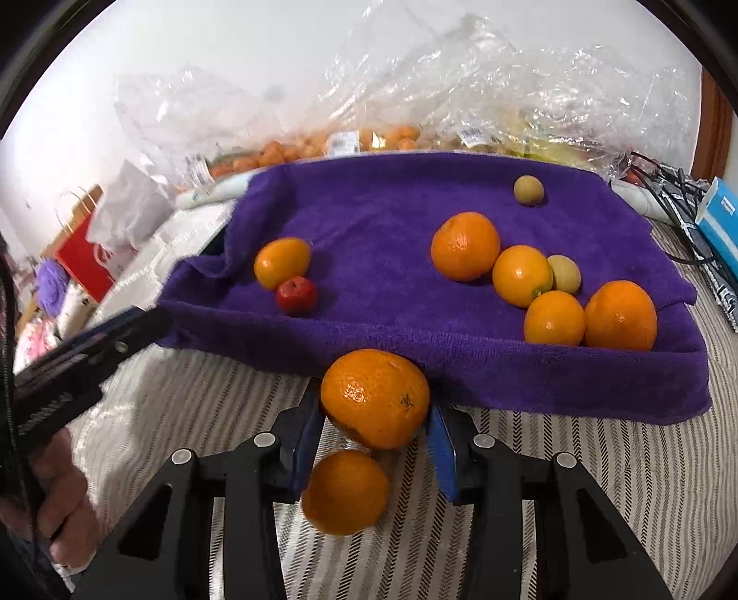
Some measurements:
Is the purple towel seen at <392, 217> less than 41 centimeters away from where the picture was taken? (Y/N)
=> Y.
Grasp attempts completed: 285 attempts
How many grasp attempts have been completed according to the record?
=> 285 attempts
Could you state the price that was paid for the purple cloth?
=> The photo cannot show its price.
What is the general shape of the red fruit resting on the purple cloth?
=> It is roughly round.
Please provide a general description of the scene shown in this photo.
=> A gripper with black jaws is positioned around an orange fruit in front of a purple cloth-lined area holding several orange, red and yellowish-green fruits. The surface beneath is covered with a striped cloth, and clear plastic bags containing more items lie in the background. Part of a hand is visible at the left edge.
